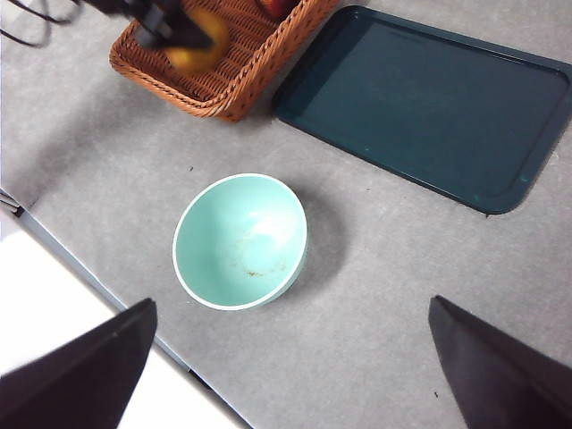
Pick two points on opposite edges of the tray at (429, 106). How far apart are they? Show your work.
True size ≈ 27.1 cm
Edge pixels: (311, 43), (553, 150)
Apparent size = √((553 − 311)² + (150 − 43)²) = 265 px
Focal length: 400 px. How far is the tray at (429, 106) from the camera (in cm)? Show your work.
Depth = focal length × true size ÷ apparent size = 400 × 27.1 ÷ 265 = 40.9 cm
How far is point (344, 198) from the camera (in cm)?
38.5
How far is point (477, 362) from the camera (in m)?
0.095
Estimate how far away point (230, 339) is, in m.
0.364
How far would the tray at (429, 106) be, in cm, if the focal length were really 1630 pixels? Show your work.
Depth = focal length × true size ÷ apparent size = 1630 × 27.1 ÷ 265 = 166.7 cm
